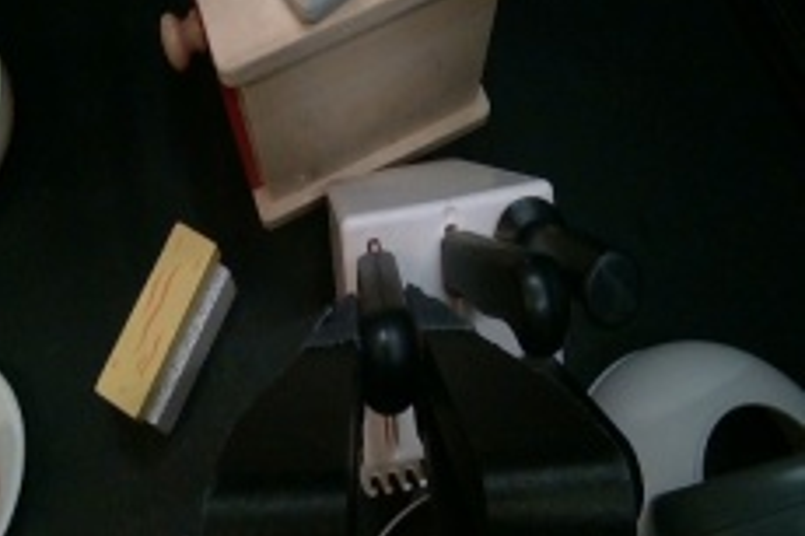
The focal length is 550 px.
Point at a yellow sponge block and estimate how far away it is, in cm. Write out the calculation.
Location: (187, 264)
Opposite edges: (133, 308), (180, 332)
Size in pixels = √((180 - 133)² + (332 - 308)²) = 53 px
Real size ≈ 2.6 cm
Depth = focal length · real size / size in pixels = 550 · 2.6 / 53 = 27.0 cm
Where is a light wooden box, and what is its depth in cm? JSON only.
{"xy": [397, 71], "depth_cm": 27.7}
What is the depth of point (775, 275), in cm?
29.8
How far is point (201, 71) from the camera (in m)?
0.37
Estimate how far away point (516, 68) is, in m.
0.36
